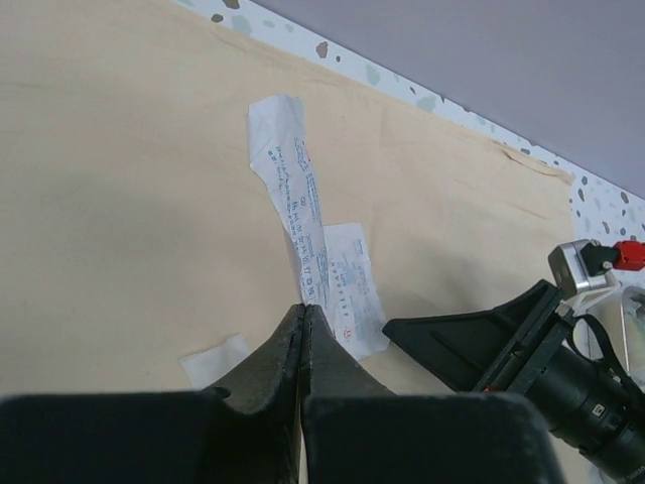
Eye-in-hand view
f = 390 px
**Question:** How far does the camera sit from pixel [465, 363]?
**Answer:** 27.8 centimetres

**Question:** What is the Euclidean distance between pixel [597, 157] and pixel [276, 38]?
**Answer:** 44.4 centimetres

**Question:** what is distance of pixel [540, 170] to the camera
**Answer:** 48.9 centimetres

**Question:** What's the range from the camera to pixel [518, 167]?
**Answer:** 47.1 centimetres

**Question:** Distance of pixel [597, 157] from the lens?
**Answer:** 52.0 centimetres

